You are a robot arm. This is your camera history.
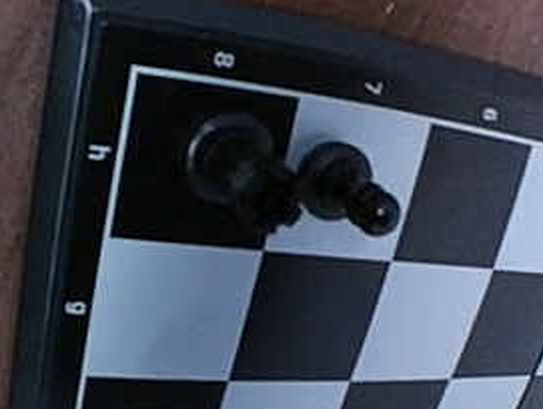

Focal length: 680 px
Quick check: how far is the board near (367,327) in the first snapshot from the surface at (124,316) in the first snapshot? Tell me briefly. approx 57 millimeters
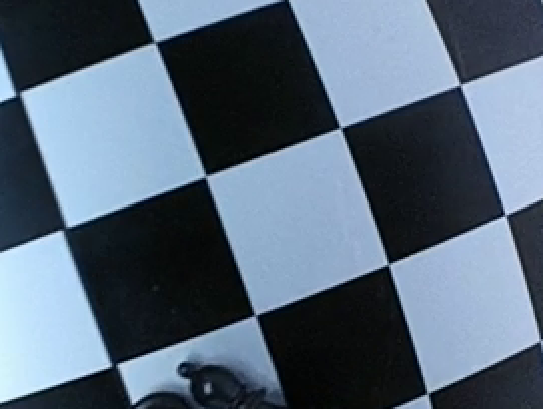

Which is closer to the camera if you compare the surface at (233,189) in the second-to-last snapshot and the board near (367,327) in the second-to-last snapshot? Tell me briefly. Going with the surface at (233,189) in the second-to-last snapshot.
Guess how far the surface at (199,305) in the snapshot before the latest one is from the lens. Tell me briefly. 137 millimeters, roughly.
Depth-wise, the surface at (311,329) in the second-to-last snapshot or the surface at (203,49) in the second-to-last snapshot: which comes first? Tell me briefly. the surface at (203,49) in the second-to-last snapshot
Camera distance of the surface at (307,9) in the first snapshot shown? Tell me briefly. Roughly 140 millimeters.
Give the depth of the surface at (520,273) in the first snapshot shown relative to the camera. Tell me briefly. Roughly 168 millimeters.
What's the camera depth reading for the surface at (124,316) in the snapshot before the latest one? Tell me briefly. Somewhere near 132 millimeters.
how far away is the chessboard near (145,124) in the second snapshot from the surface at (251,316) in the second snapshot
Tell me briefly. I get 47 millimeters.
